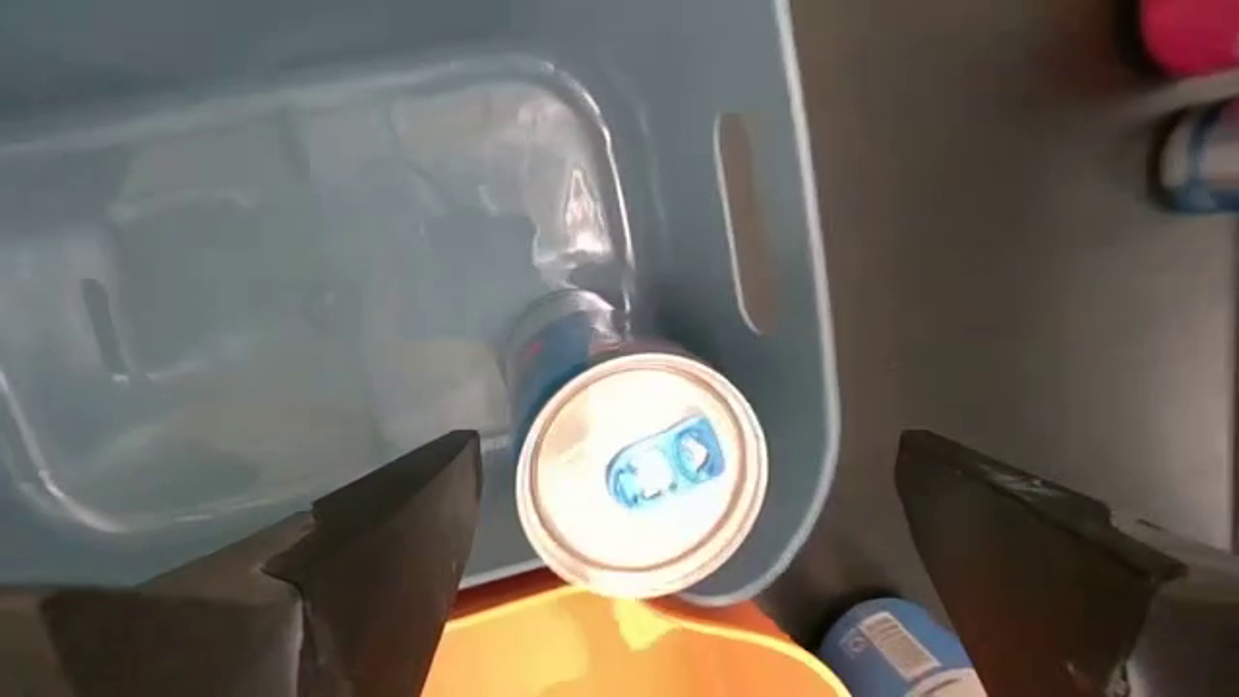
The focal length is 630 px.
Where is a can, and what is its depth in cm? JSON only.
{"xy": [639, 438], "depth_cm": 13.1}
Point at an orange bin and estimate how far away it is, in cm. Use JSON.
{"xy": [544, 639], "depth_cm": 27.4}
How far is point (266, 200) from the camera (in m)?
0.227
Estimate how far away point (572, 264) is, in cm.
25.4
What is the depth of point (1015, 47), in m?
0.278
